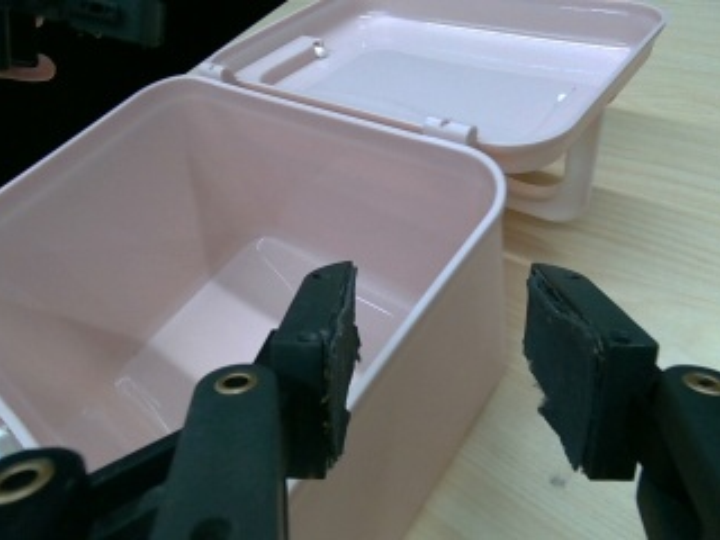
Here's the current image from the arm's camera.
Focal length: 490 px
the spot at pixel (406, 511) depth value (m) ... 0.203
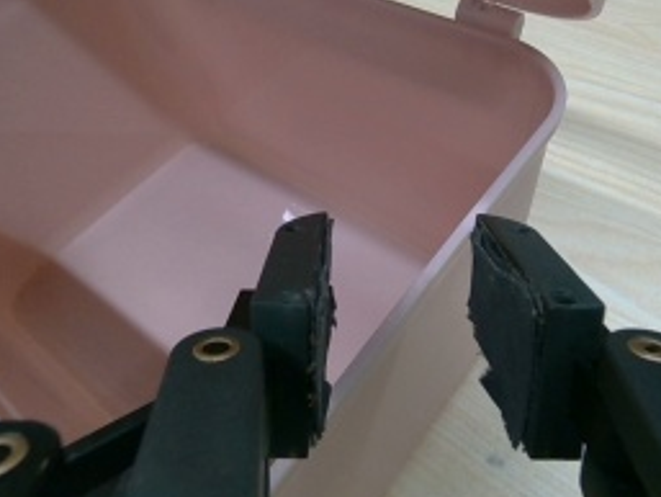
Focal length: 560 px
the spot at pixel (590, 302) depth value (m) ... 0.070
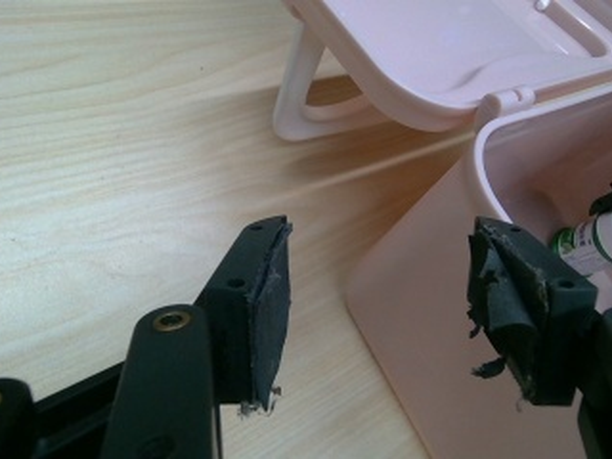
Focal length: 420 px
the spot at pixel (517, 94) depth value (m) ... 0.138
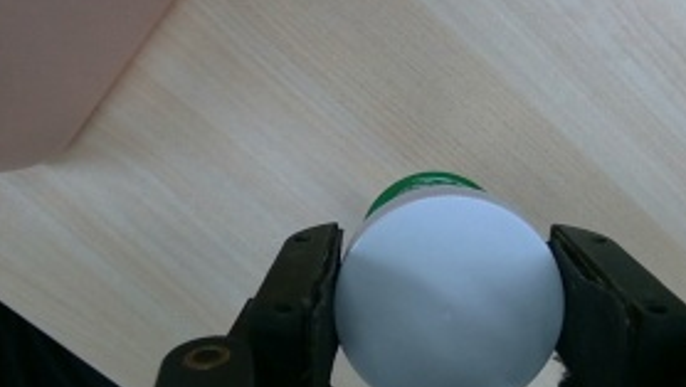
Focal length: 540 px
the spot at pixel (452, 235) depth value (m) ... 0.074
